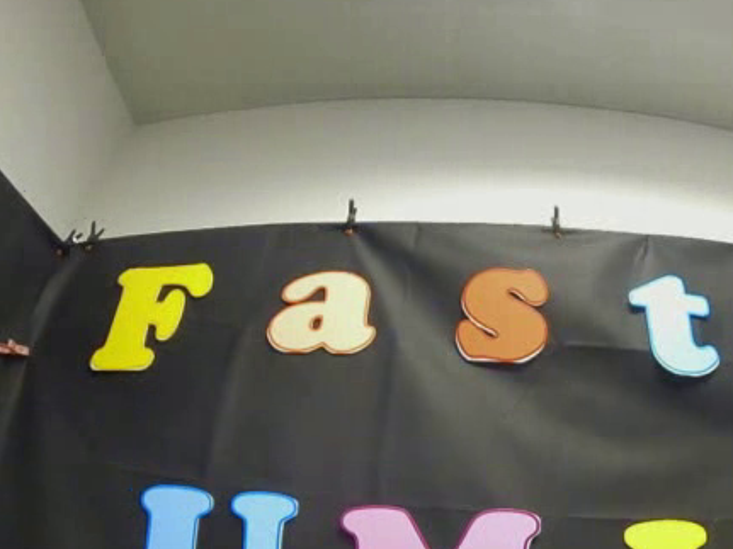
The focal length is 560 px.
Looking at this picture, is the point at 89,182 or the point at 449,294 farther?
the point at 89,182

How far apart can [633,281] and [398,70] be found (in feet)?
5.724

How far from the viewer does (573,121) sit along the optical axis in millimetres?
2369

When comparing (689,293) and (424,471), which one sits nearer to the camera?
(424,471)

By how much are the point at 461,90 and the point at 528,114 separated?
33.3 cm

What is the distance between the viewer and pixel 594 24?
206.7 cm

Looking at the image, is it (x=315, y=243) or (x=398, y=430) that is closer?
(x=398, y=430)

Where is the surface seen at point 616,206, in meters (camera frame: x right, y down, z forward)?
(0.886, -0.326, 1.908)

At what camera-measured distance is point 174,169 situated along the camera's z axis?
2.415m

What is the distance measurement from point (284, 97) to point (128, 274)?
1539 mm

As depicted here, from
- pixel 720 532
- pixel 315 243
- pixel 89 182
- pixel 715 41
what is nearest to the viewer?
pixel 720 532

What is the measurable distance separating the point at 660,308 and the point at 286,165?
163.2 centimetres

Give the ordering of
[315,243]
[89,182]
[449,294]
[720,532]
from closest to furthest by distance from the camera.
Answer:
[720,532] < [449,294] < [315,243] < [89,182]

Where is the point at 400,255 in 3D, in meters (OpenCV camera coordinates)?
(0.079, -0.052, 1.344)

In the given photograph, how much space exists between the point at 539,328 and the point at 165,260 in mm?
992

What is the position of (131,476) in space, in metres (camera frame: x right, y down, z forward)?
(-0.508, 0.430, 1.017)

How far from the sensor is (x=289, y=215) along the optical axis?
1.577 m

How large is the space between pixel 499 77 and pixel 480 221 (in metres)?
1.326

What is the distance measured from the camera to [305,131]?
246.5cm

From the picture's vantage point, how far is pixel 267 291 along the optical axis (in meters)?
1.321

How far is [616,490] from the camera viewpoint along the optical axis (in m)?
0.838

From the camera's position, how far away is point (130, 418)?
111.8cm

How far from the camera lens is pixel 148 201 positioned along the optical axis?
89.23 inches
